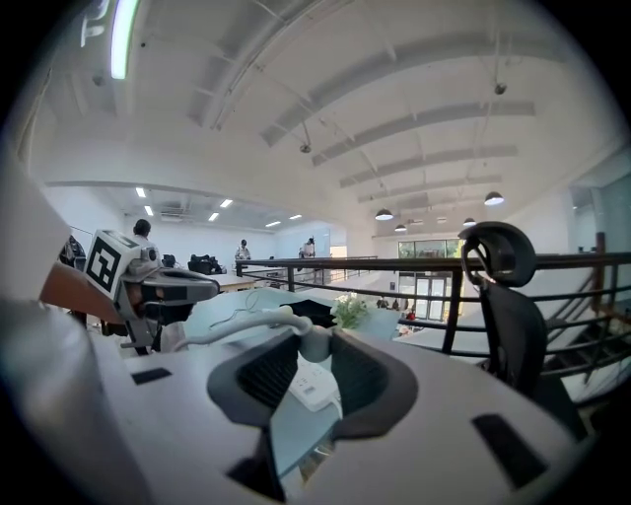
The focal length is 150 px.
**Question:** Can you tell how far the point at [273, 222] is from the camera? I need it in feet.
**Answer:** About 19.8 feet from the camera.

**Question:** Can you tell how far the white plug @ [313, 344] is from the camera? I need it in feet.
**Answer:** About 0.3 feet from the camera.

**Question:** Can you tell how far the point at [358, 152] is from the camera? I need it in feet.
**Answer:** About 10.9 feet from the camera.

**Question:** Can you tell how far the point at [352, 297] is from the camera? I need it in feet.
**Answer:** About 2.2 feet from the camera.

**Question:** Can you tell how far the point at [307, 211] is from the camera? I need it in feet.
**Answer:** About 12.5 feet from the camera.

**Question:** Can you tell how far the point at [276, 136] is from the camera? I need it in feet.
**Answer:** About 8.5 feet from the camera.

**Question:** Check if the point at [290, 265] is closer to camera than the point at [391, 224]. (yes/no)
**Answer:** yes

